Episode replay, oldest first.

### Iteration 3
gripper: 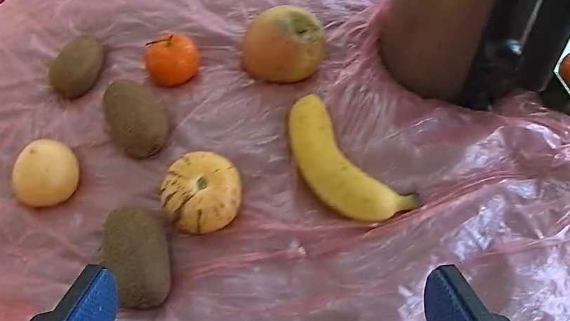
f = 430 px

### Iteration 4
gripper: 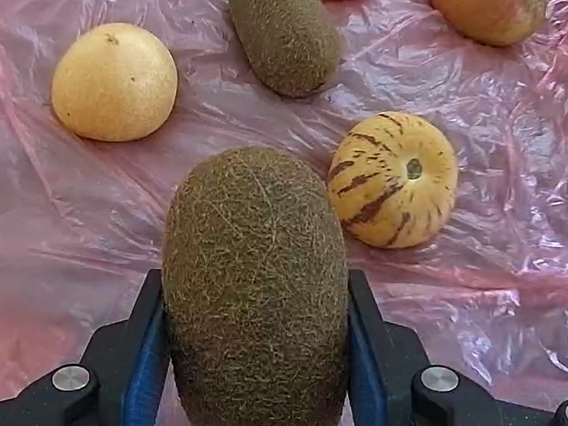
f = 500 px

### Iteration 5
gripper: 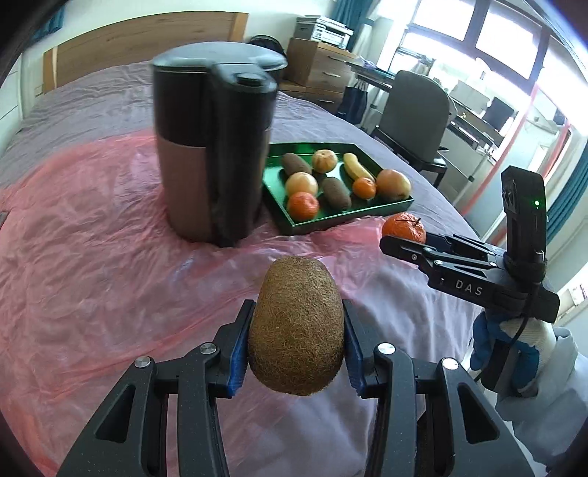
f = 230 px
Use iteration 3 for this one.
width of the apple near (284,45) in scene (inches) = 3
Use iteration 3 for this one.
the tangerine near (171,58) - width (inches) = 2
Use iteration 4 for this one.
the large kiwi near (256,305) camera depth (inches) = 4
